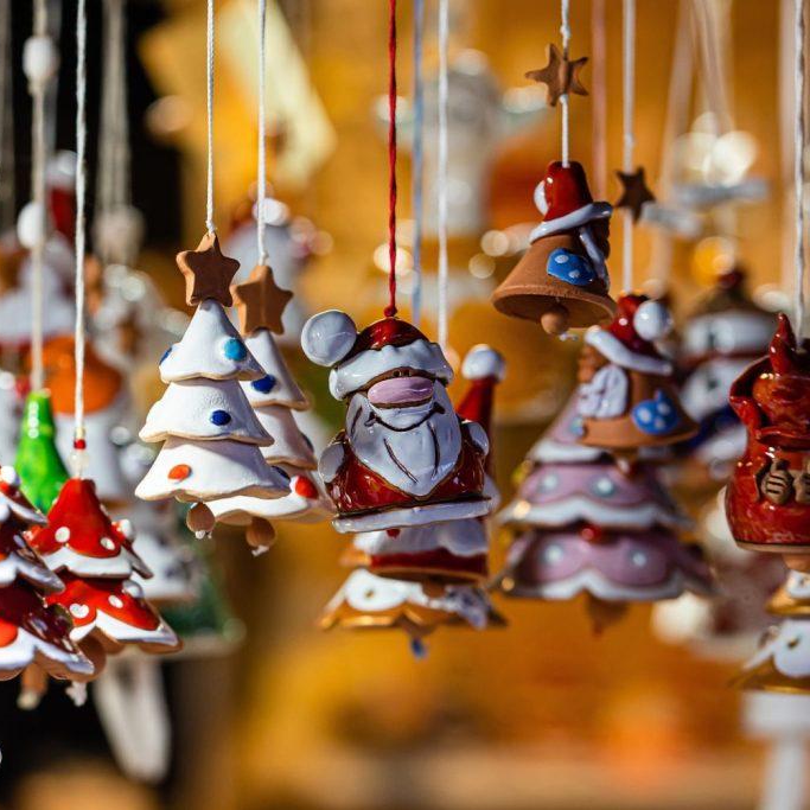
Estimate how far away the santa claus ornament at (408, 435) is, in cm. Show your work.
Endpoints: (393, 314), (393, 529)
Physical size ≈ 5.7 cm
Apparent size = 529 - 314 = 215 px
Focal length ≈ 4300 px
Distance from the camera = focal length × physical size / apparent size = 4300 × 5.7 / 215 = 114.0 cm
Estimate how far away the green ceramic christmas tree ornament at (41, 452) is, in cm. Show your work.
Endpoints: (26, 400), (51, 506)
Physical size ≈ 3.1 cm
Apparent size = √((51 - 26)² + (506 - 400)²) = 109 px
Distance from the camera = focal length × physical size / apparent size = 4300 × 3.1 / 109 = 122.3 cm
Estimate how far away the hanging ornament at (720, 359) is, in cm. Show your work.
Endpoints: (742, 266), (689, 461)
Physical size ≈ 6.4 cm
Apparent size = √((742 - 689)² + (461 - 266)²) = 202 px
Distance from the camera = focal length × physical size / apparent size = 4300 × 6.4 / 202 = 136.2 cm
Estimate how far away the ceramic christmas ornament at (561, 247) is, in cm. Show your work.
Endpoints: (555, 161), (555, 334)
Physical size ≈ 4.7 cm
Apparent size = 334 - 161 = 173 px
Distance from the camera = focal length × physical size / apparent size = 4300 × 4.7 / 173 = 116.8 cm
